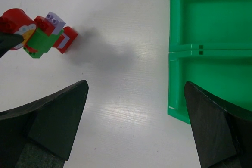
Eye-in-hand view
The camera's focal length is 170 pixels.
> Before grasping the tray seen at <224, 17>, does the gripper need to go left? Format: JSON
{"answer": false}
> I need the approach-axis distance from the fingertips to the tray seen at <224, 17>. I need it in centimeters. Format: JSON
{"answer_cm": 20.2}
